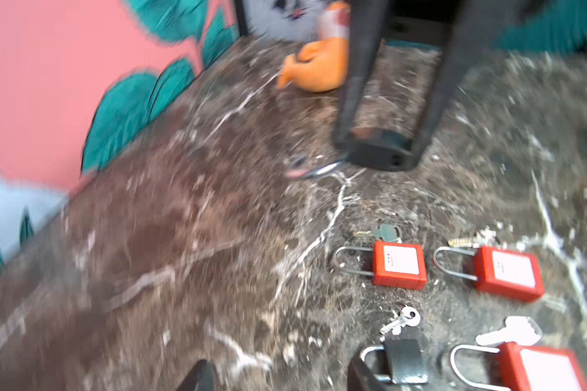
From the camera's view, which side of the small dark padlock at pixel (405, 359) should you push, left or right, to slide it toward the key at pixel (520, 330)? left
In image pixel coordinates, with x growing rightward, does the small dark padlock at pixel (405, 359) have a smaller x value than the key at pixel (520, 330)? yes
